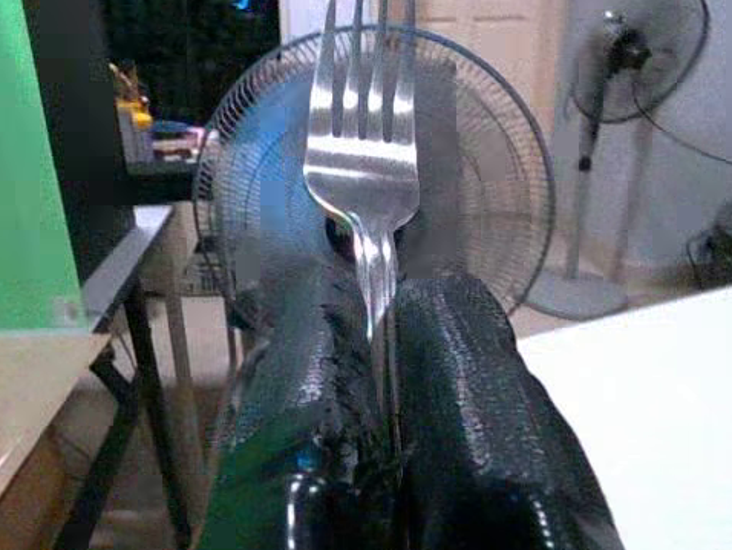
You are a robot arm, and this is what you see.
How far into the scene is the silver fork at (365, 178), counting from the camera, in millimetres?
Approximately 119 mm.
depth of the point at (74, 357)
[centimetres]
Approximately 46.4 cm.
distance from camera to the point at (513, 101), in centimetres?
Approximately 72.1 cm.
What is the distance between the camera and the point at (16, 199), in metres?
Approximately 0.466 m.
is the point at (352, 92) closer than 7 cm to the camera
Nope.
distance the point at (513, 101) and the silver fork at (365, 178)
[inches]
Approximately 25.7 in.
